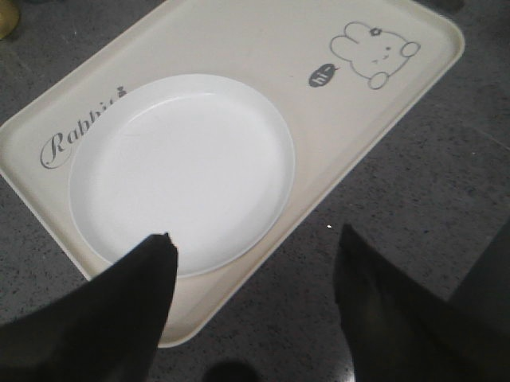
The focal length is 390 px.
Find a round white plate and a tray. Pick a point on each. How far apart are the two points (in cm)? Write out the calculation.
Round white plate: pixel (188, 158), depth ≈ 33.6 cm
Tray: pixel (343, 67), depth ≈ 36.8 cm
Difference across the image ≈ 16.5 cm
Depth difference = 36.8 - 33.6 = 3.2 cm
Distance = √(difference across the image² + depth difference²) = √(16.5² + 3.2²) = 16.8 cm
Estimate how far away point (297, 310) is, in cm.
27.9
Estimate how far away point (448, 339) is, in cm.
6.8
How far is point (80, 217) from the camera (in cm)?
30.7
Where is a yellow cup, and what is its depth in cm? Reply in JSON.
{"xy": [9, 13], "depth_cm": 41.6}
